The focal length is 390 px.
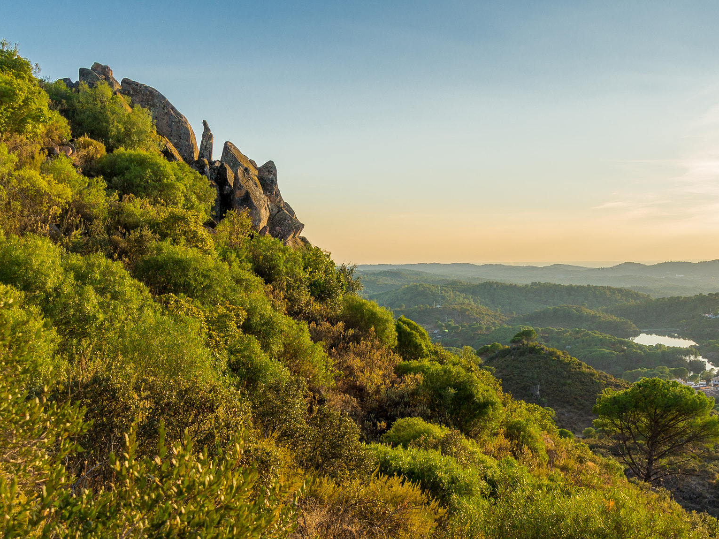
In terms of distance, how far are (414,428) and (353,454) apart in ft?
19.1

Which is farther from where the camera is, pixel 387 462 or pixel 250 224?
pixel 250 224

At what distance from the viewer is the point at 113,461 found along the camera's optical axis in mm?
5046

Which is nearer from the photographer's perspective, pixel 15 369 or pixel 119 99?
pixel 15 369

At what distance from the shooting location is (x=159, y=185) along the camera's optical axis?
2862 centimetres

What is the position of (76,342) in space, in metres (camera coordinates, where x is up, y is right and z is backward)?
(-2.06, -7.89, -11.39)

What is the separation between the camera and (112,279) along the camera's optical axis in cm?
1470

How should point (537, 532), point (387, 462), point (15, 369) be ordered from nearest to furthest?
1. point (15, 369)
2. point (537, 532)
3. point (387, 462)

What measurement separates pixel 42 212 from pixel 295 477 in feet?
61.5

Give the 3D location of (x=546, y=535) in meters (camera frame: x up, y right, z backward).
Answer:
(-5.78, 4.08, -8.11)

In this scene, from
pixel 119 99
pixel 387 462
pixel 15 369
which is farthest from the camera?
pixel 119 99

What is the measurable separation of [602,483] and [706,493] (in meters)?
31.2

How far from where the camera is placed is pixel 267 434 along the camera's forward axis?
35.5 ft

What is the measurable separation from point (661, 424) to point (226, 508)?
1433 inches

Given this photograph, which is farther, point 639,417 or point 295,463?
point 639,417

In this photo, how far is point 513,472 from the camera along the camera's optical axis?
43.0 ft

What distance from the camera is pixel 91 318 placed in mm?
12398

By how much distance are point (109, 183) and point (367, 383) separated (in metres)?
22.8

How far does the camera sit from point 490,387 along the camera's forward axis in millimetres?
28016

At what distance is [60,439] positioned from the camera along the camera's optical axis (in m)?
5.71

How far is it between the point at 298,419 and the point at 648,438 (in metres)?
32.6

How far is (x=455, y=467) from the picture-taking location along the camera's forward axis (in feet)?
39.6

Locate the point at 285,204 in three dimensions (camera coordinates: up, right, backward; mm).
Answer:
(7756, -8735, -47033)
